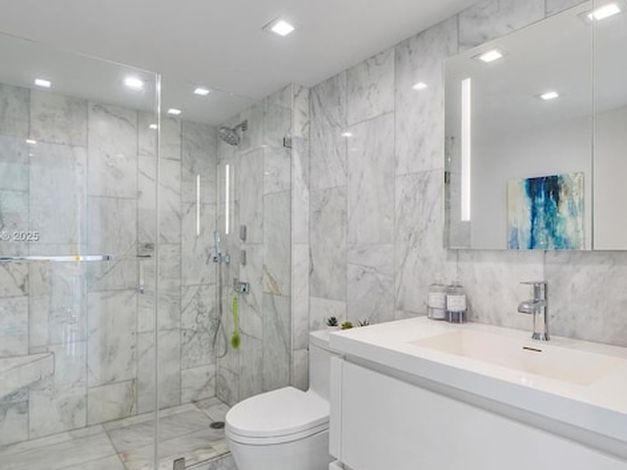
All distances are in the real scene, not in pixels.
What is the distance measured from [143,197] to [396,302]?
1595 millimetres

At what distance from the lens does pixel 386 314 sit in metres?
2.06

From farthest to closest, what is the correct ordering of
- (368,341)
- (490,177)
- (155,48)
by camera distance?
(155,48) → (490,177) → (368,341)

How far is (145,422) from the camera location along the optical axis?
2.31 metres

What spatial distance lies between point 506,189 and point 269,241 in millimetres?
1467

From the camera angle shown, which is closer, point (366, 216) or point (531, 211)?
point (531, 211)

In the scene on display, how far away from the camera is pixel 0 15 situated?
1722 mm

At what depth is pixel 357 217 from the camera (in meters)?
2.23

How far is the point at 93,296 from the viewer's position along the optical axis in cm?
225

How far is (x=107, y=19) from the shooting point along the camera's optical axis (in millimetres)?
1773

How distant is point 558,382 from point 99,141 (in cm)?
240

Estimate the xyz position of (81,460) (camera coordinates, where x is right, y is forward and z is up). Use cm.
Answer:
(-125, 206, -121)

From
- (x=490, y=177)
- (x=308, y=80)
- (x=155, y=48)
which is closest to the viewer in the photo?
(x=490, y=177)

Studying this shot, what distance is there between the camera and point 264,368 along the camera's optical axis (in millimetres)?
2593

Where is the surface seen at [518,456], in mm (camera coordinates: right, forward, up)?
(462, 916, -500)

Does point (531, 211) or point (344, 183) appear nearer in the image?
point (531, 211)

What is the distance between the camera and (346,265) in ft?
7.56

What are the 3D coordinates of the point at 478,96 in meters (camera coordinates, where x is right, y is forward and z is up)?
(0.68, 1.68, 0.57)

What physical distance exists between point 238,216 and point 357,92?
1.08 m

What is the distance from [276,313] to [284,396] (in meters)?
0.64

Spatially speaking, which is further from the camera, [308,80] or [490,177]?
[308,80]

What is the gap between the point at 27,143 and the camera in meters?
1.96

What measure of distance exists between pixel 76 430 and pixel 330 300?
1.63 metres
